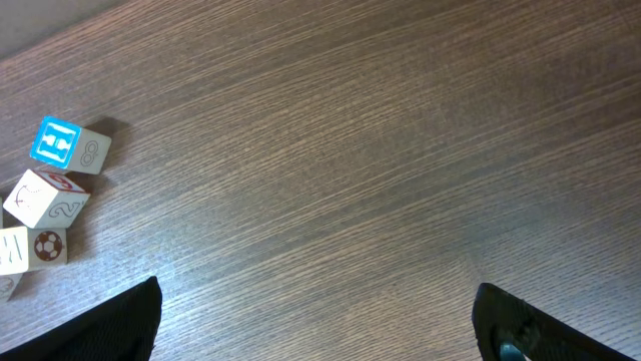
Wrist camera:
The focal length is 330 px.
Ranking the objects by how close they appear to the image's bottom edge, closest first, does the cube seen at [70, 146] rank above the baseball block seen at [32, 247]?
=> no
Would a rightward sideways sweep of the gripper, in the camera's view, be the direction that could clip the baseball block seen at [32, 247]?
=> no
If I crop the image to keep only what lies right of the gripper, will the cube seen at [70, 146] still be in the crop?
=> no
